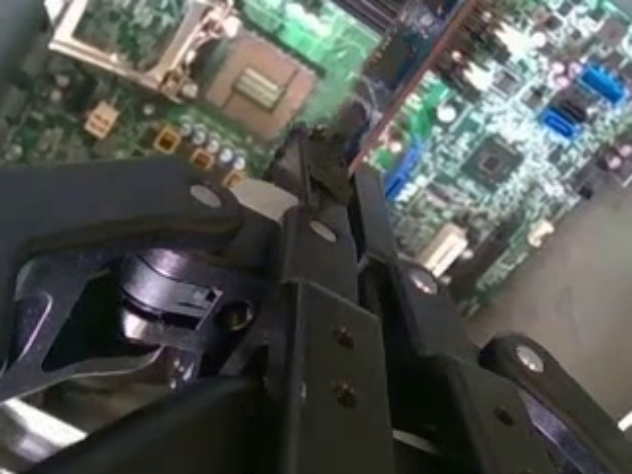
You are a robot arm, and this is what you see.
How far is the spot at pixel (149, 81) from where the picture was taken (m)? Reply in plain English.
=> Its depth is about 0.341 metres.
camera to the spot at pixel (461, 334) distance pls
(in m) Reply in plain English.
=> I'd estimate 0.117 metres.
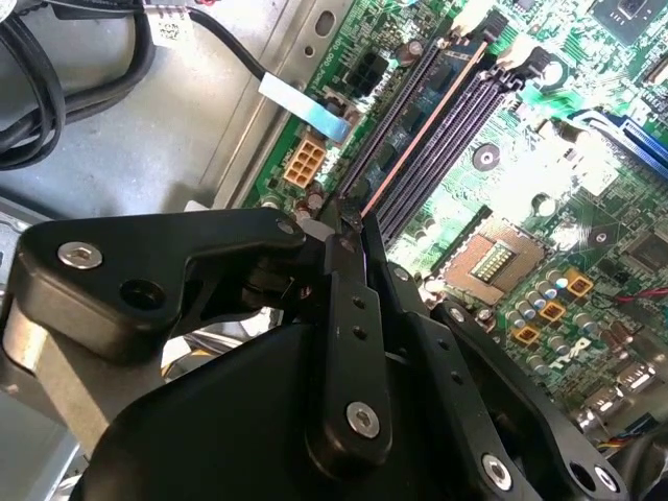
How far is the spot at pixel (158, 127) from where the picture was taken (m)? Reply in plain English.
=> Its depth is about 0.182 metres.
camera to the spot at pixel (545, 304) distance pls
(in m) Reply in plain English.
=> I'd estimate 0.209 metres.
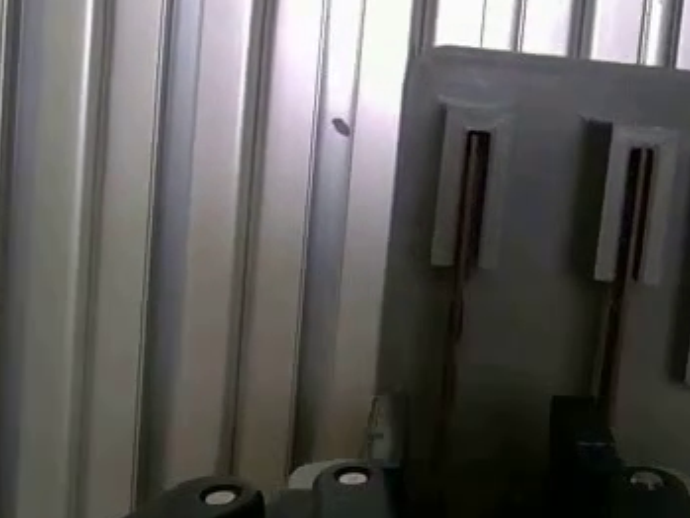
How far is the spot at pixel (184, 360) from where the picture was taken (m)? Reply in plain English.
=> Its depth is about 0.209 metres.
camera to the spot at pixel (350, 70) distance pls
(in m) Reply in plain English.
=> I'd estimate 0.194 metres.
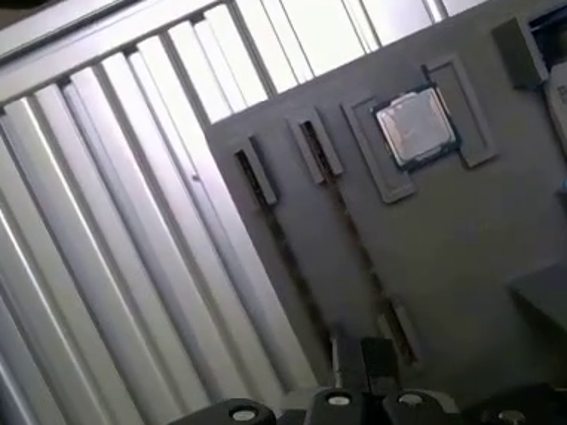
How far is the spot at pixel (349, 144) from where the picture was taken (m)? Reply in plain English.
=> Its depth is about 0.306 metres.
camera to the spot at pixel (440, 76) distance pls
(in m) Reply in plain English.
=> I'd estimate 0.294 metres.
